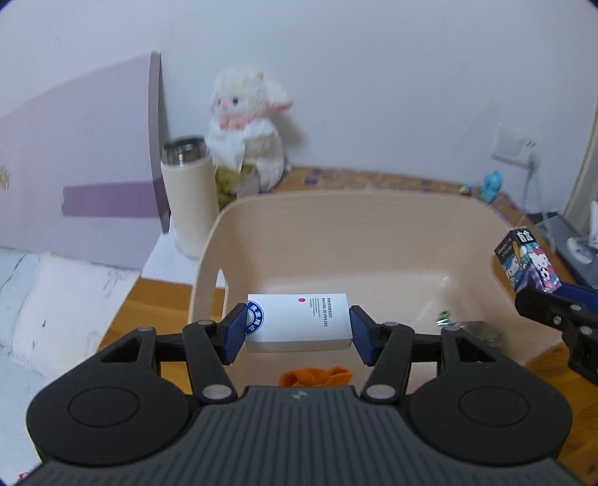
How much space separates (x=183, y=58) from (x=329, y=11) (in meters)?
0.321

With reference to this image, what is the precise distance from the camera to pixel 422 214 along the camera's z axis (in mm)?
291

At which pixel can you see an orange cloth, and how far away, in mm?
(316,376), 203 mm

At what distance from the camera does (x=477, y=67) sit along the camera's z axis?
423 mm

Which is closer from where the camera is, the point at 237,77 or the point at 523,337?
the point at 523,337

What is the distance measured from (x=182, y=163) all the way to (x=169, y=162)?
1.8 centimetres

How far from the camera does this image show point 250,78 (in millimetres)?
428

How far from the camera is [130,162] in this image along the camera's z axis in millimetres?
528

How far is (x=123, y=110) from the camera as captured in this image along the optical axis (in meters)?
0.474

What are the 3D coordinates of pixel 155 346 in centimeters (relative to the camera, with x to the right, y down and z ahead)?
(-4.9, 3.5, 8.0)

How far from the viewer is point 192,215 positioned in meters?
0.328

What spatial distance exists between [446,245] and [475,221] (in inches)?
1.95

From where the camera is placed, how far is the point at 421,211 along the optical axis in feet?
0.948

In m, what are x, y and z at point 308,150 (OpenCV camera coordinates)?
(0.019, -0.205, 0.597)

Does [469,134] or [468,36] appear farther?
[469,134]

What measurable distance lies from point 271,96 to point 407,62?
0.955ft

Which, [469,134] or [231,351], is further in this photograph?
[469,134]

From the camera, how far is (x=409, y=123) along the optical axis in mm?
534

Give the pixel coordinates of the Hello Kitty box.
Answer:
(529, 262)

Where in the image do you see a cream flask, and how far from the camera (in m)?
(189,194), 0.308 m

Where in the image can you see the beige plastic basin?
[336,209]
